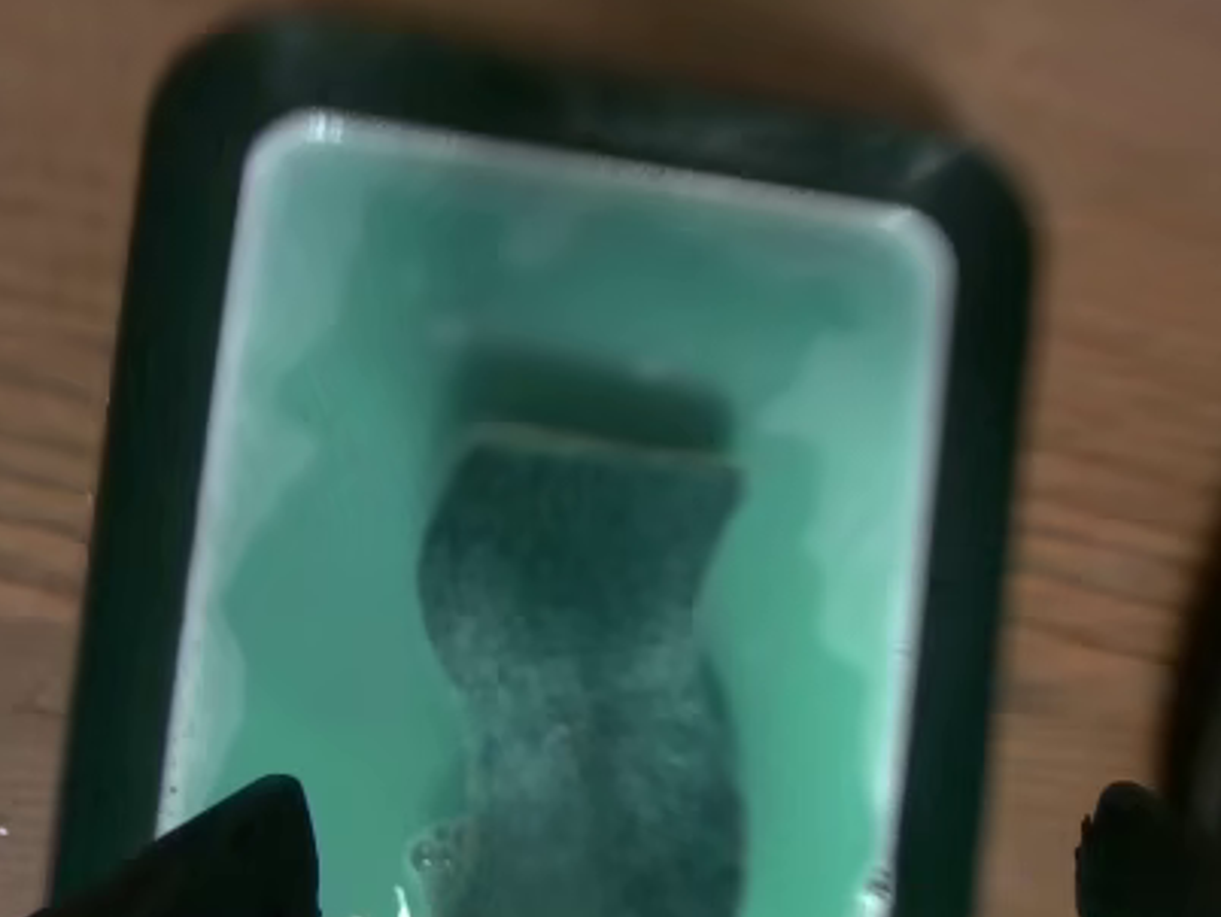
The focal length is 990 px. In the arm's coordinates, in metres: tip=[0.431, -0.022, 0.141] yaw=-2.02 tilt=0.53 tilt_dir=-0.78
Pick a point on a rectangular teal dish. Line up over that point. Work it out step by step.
Rectangular teal dish: at (982, 548)
Spot straight below the gripper: (590, 667)
Offset right in the picture ≈ 0.100 m
Offset up in the picture ≈ 0.025 m
Picture right, in the arm's axes = (cos(yaw), sin(yaw)) = (cos(-2.02), sin(-2.02)) = (-0.434, -0.901)
Picture up, in the arm's axes = (-sin(yaw), cos(yaw)) = (0.901, -0.434)
Move = offset right · picture right + offset up · picture up = 0.100 · (-0.434, -0.901) + 0.025 · (0.901, -0.434) = (-0.021, -0.101) m
New position = tip + move = (0.431, -0.022) + (-0.021, -0.101) = (0.410, -0.123) m
Distance to move = √((-0.021)² + (-0.101)²) = 0.103 m
Lined up already (within 0.02 m)? 0.103 ≥ 0.02, so no
